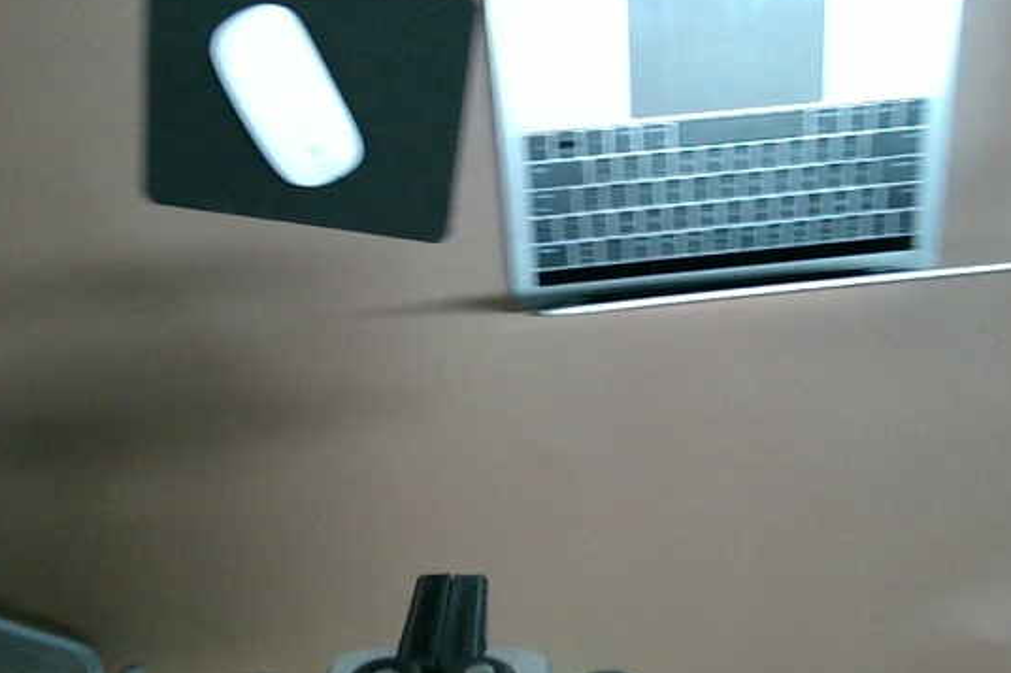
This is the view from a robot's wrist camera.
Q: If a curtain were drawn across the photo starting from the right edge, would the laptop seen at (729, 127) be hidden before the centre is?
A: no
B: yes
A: B
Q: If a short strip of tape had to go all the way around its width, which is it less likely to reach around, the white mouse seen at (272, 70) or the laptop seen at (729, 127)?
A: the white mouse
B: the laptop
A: B
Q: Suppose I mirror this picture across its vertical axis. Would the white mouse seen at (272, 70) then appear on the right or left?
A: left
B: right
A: B
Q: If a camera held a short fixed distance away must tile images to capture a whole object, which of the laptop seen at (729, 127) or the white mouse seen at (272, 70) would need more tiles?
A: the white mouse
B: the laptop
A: B
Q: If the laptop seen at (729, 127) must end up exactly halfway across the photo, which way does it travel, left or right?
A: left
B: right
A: A
